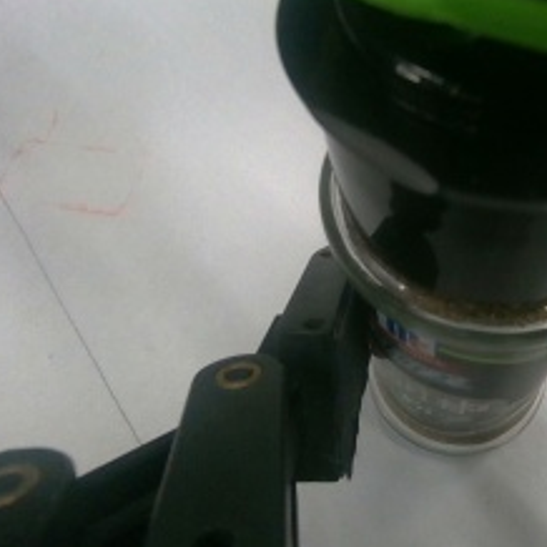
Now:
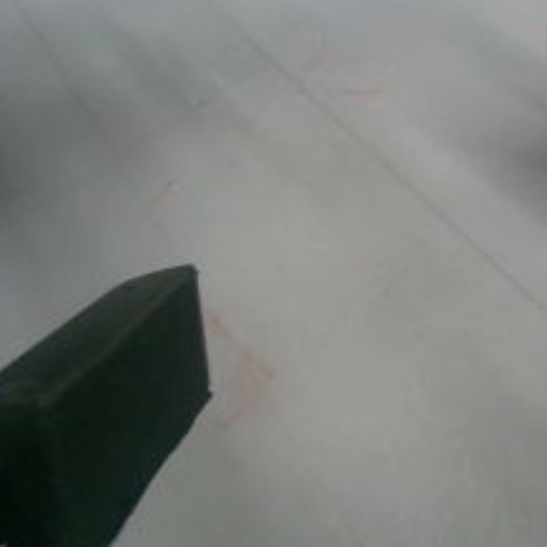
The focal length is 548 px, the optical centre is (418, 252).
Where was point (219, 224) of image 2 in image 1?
out of view
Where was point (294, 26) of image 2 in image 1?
[17, 71]
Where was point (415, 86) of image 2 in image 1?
[179, 210]
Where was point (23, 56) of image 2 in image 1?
out of view
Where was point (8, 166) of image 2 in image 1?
out of view
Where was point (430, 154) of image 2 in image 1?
[175, 350]
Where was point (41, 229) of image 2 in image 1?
out of view
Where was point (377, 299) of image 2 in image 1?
out of view
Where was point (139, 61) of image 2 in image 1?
out of view
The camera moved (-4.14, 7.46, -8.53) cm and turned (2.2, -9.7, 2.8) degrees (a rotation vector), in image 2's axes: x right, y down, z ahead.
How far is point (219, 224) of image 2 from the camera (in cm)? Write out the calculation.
Same point in image 1: out of view, so can't triangulate
Estimated depth ≈ 23.0 cm
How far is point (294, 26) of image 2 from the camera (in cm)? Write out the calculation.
Same point in image 1: (17, 71)
Lens distortion: small
Corrected for the turn = (17, 71) rotated by (-2.2, 9.7, -2.8) degrees = (141, 126)
Parallax in x = 141 - 294 = -153 px
Pixels from centre = 141 - 418 = -277 px
Depth = (focal length × move right - pixels from centre × move ahead) / parallax = (548 × (-4.14) - (-277) × (-8.53)) / (-153) = (-2268.72 - 2362.81) / (-153) = -4631.53 / (-153) = 30.3 cm
